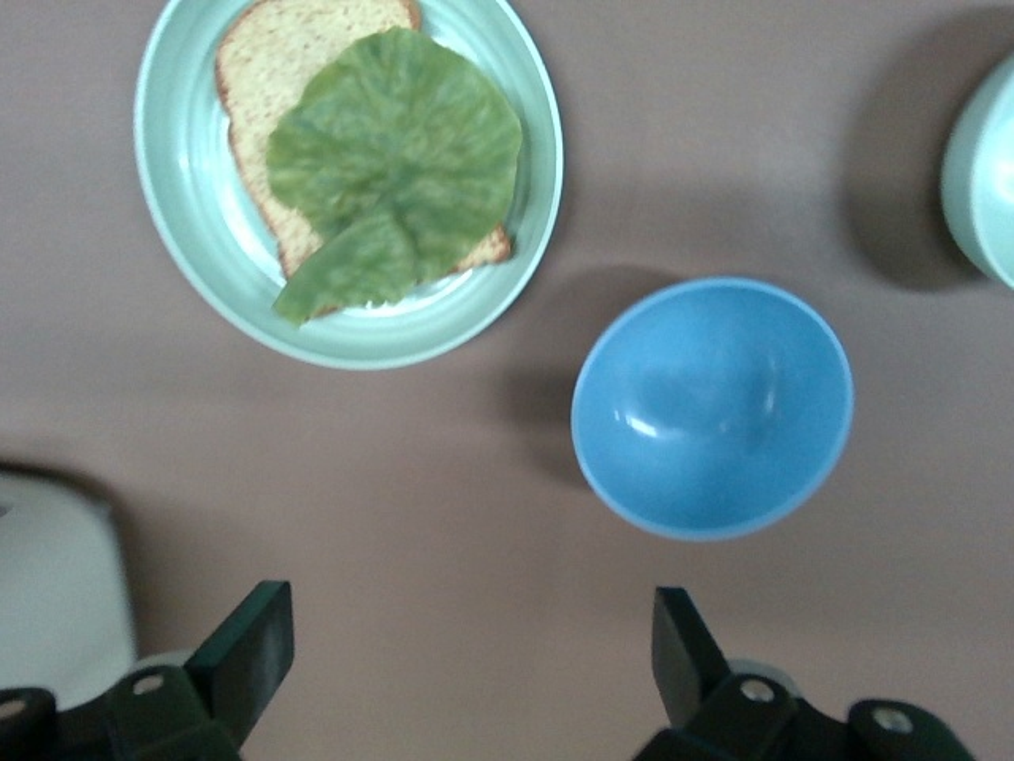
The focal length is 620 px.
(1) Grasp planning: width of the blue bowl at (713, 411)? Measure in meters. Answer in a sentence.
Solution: For the blue bowl at (713, 411), the width is 0.135 meters.
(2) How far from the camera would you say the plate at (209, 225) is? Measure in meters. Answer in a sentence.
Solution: The plate at (209, 225) appears at a camera distance of 0.305 meters.
